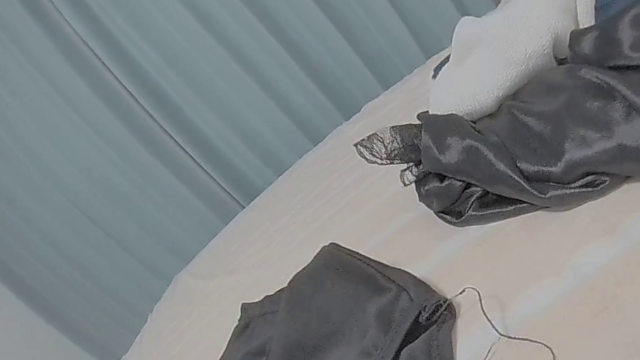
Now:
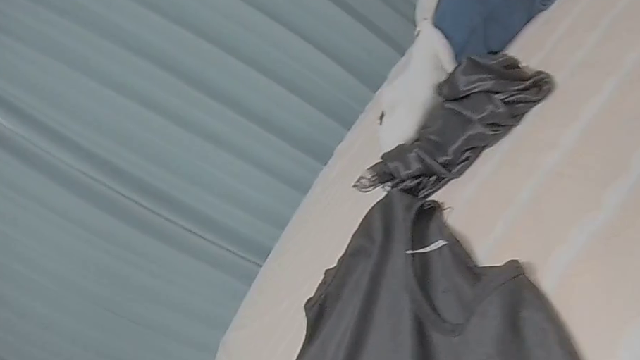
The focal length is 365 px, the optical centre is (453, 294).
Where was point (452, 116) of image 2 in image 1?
[589, 97]
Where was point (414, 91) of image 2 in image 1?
[517, 31]
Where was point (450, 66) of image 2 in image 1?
[588, 19]
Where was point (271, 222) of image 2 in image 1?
[269, 165]
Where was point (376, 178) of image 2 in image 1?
[397, 148]
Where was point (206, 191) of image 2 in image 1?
[211, 110]
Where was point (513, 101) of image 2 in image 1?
out of view
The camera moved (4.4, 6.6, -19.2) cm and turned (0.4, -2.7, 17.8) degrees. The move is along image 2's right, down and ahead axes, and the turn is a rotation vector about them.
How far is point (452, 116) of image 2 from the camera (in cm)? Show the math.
Same point in image 1: (589, 97)
Lens distortion: too large to triangulate
Estimated depth ≈ 35.8 cm
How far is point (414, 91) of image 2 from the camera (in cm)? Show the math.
Same point in image 1: (517, 31)
Lens distortion: too large to triangulate
Estimated depth ≈ 40.5 cm
